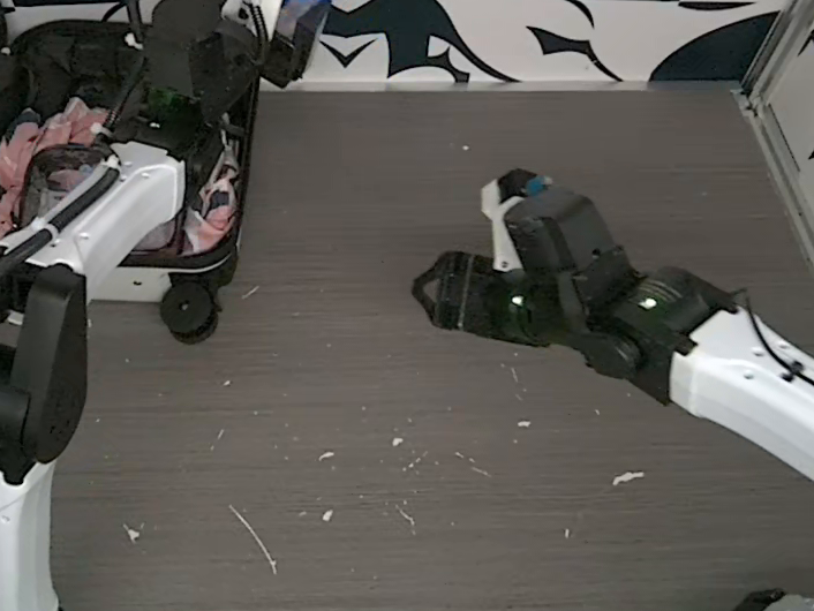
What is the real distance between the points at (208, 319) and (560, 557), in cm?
43.0
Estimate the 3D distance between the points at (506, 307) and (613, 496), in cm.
31.2
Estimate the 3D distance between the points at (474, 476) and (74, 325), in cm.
51.1
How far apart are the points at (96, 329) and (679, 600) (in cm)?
65.4
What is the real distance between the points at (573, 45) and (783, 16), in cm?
27.8
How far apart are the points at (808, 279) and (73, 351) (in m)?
0.93
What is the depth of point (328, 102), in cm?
125.9
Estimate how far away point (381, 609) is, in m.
0.81
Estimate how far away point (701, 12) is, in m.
1.21
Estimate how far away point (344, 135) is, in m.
1.25
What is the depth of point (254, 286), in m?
1.04
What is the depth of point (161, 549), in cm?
85.0
